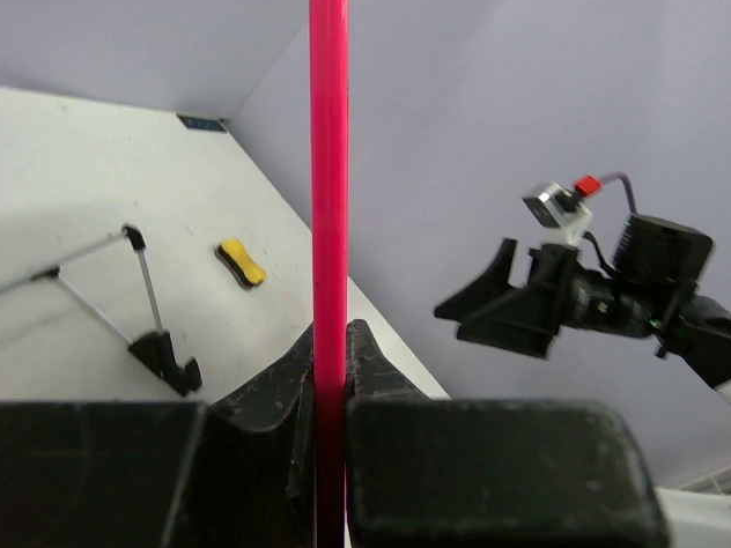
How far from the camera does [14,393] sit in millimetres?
323

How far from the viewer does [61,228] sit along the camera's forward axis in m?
0.443

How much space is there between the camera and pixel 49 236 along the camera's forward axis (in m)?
0.427

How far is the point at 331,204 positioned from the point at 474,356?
2.659 feet

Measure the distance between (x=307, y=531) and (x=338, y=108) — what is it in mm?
75

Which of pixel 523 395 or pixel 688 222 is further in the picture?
pixel 523 395

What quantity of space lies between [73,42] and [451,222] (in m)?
0.598

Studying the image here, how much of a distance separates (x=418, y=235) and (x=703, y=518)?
1.781 ft

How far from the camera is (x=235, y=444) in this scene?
43 mm

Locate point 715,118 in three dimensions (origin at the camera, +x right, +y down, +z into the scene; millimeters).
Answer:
(489, -217, 640)

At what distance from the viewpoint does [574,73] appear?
690 mm

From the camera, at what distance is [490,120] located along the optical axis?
74.5cm

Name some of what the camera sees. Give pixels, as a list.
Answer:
- thin wire stand (144,331)

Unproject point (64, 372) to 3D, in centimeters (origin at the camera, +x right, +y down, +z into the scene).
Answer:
(-24.3, 8.0, 35.8)

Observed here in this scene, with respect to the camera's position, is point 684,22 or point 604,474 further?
point 684,22

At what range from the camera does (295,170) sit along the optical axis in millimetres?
875

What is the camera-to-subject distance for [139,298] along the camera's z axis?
1.503ft

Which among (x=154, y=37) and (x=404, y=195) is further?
(x=404, y=195)
